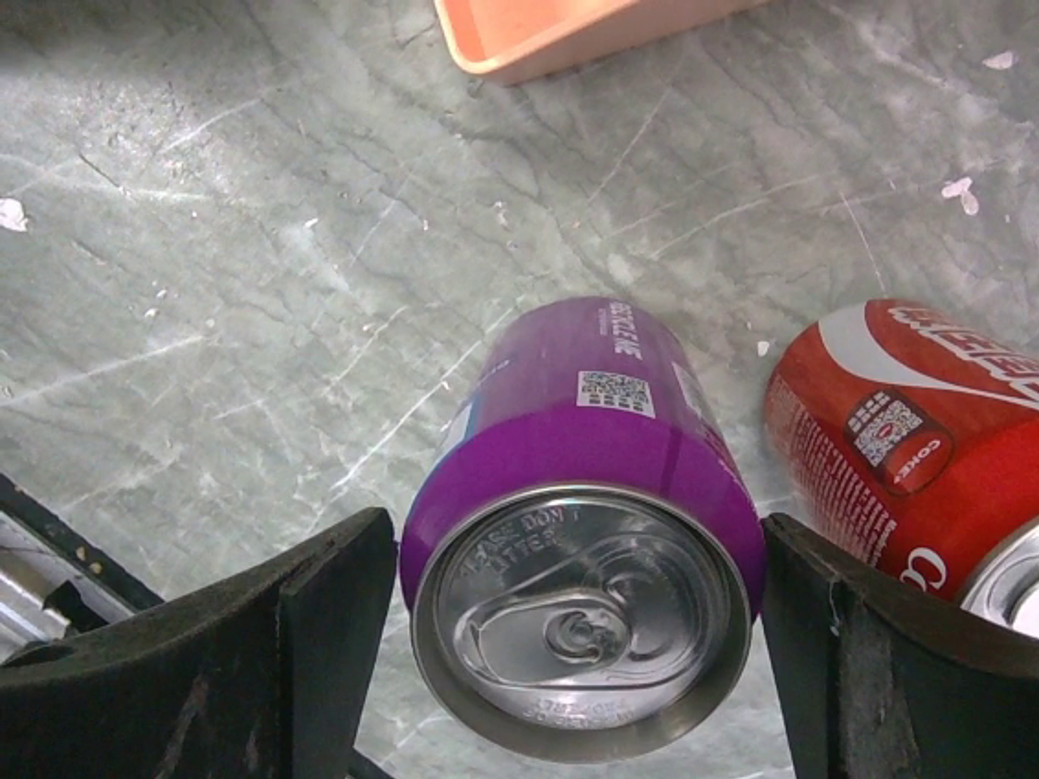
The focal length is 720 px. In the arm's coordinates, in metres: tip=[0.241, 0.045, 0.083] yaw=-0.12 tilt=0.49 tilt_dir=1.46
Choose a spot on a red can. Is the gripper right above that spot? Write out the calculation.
Red can: at (924, 436)
Where the gripper would land: (586, 517)
Offset right in the image ≈ 0.061 m
Offset up in the image ≈ 0.022 m
Image right, in the arm's axes = (cos(yaw), sin(yaw)) = (cos(-0.12), sin(-0.12)) = (0.993, -0.120)
Image up, in the arm's axes = (-sin(yaw), cos(yaw)) = (0.120, 0.993)
Move = offset right × image right + offset up × image up = 0.061 × (0.993, -0.120) + 0.022 × (0.120, 0.993) = (0.063, 0.015) m
Target = tip + move = (0.241, 0.045) + (0.063, 0.015) = (0.304, 0.060) m
Length of the move = √(0.063² + 0.015²) = 0.065 m
Lined up (within 0.02 m)? 0.065 ≥ 0.02, so no
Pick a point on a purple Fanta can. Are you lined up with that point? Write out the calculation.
Purple Fanta can: at (580, 555)
Where the gripper would land: (586, 517)
Offset right in the image ≈ 0.000 m
Offset up in the image ≈ 0.013 m (measured parallel to the ground, though from here the point appears below the landing spot)
Image right, in the arm's axes = (cos(yaw), sin(yaw)) = (cos(-0.12), sin(-0.12)) = (0.993, -0.120)
Image up, in the arm's axes = (-sin(yaw), cos(yaw)) = (0.120, 0.993)
Move = offset right × image right + offset up × image up = 0.000 × (0.993, -0.120) + 0.013 × (0.120, 0.993) = (0.002, 0.013) m
Target = tip + move = (0.241, 0.045) + (0.002, 0.013) = (0.243, 0.058) m
Length of the move = √(0.002² + 0.013²) = 0.013 m
Lined up (within 0.02 m)? 0.013 < 0.02, so yes
